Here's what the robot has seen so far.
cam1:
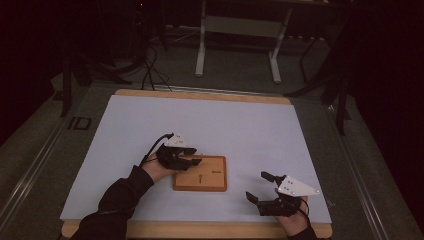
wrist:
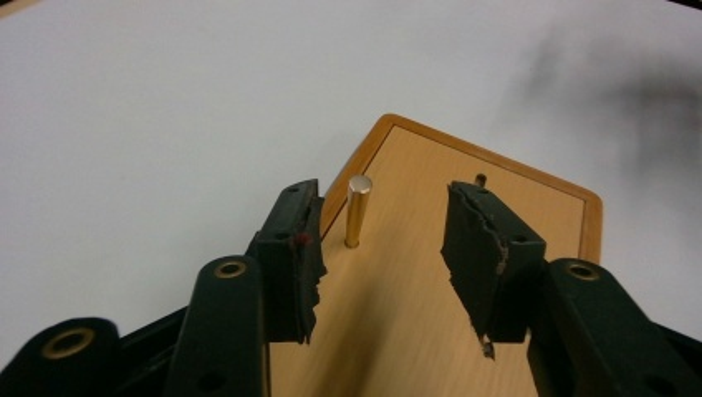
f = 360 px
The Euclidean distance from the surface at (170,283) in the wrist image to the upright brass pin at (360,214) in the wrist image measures 3.7 in.
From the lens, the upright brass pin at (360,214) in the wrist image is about 5.4 in away.
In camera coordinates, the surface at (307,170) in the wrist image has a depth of 8.0 in.
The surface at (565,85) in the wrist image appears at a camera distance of 10.5 in.
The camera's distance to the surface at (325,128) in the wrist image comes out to 8.8 in.
